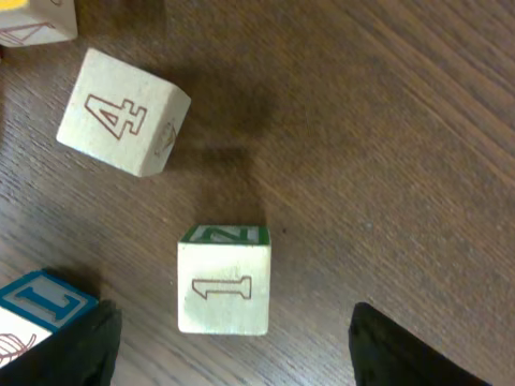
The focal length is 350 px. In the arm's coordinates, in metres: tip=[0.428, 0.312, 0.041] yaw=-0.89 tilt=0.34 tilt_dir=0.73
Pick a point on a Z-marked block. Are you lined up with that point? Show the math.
Z-marked block: pixel (225, 252)
Going straight down, the gripper lands at: (233, 297)
Offset right in the image ≈ -0.002 m
Offset up in the image ≈ 0.015 m
Image right, in the arm's axes = (cos(yaw), sin(yaw)) = (cos(-0.89), sin(-0.89)) = (0.629, -0.777)
Image up, in the arm's axes = (-sin(yaw), cos(yaw)) = (0.777, 0.629)
Move = offset right × image right + offset up × image up = -0.002 × (0.629, -0.777) + 0.015 × (0.777, 0.629) = (0.010, 0.011) m
Target = tip + move = (0.428, 0.312) + (0.010, 0.011) = (0.438, 0.323) m
Distance to move = √(0.010² + 0.011²) = 0.015 m
Lined up (within 0.02 m)? 0.015 < 0.02, so yes
